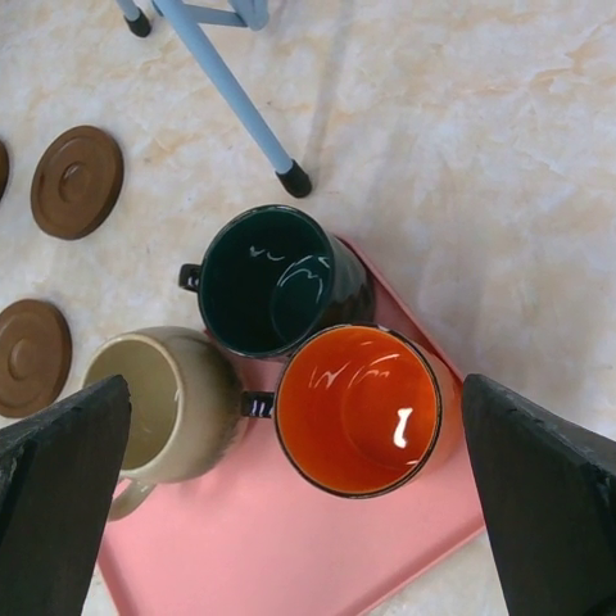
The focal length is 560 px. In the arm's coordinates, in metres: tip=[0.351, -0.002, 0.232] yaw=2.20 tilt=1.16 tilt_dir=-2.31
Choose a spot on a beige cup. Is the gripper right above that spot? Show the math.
Beige cup: pixel (202, 422)
Spot straight below the gripper: (447, 423)
Offset right in the image ≈ -0.125 m
Offset up in the image ≈ -0.002 m
Image right, in the arm's axes = (cos(yaw), sin(yaw)) = (cos(2.20), sin(2.20)) = (-0.589, 0.808)
Image up, in the arm's axes = (-sin(yaw), cos(yaw)) = (-0.808, -0.589)
Move = offset right × image right + offset up × image up = -0.125 × (-0.589, 0.808) + (-0.002) × (-0.808, -0.589) = (0.075, -0.100) m
Target = tip + move = (0.351, -0.002) + (0.075, -0.100) = (0.426, -0.102) m
Distance to move = √(0.075² + (-0.100)²) = 0.125 m
Lined up (within 0.02 m)? 0.125 ≥ 0.02, so no
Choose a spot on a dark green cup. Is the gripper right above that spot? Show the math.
Dark green cup: pixel (280, 285)
Spot straight below the gripper: (447, 423)
Offset right in the image ≈ -0.109 m
Offset up in the image ≈ 0.097 m
Image right, in the arm's axes = (cos(yaw), sin(yaw)) = (cos(2.20), sin(2.20)) = (-0.589, 0.808)
Image up, in the arm's axes = (-sin(yaw), cos(yaw)) = (-0.808, -0.589)
Move = offset right × image right + offset up × image up = -0.109 × (-0.589, 0.808) + 0.097 × (-0.808, -0.589) = (-0.014, -0.145) m
Target = tip + move = (0.351, -0.002) + (-0.014, -0.145) = (0.337, -0.147) m
Distance to move = √((-0.014)² + (-0.145)²) = 0.146 m
Lined up (within 0.02 m)? 0.146 ≥ 0.02, so no
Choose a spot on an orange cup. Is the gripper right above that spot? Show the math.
Orange cup: pixel (363, 403)
Spot straight below the gripper: (447, 423)
Offset right in the image ≈ -0.050 m
Offset up in the image ≈ 0.013 m
Image right, in the arm's axes = (cos(yaw), sin(yaw)) = (cos(2.20), sin(2.20)) = (-0.589, 0.808)
Image up, in the arm's axes = (-sin(yaw), cos(yaw)) = (-0.808, -0.589)
Move = offset right × image right + offset up × image up = -0.050 × (-0.589, 0.808) + 0.013 × (-0.808, -0.589) = (0.019, -0.048) m
Target = tip + move = (0.351, -0.002) + (0.019, -0.048) = (0.370, -0.050) m
Distance to move = √(0.019² + (-0.048)²) = 0.052 m
Lined up (within 0.02 m)? 0.052 ≥ 0.02, so no
